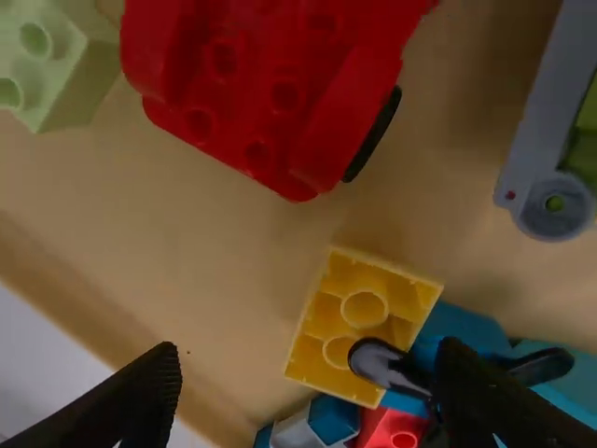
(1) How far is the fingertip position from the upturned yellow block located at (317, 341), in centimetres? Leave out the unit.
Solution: 2
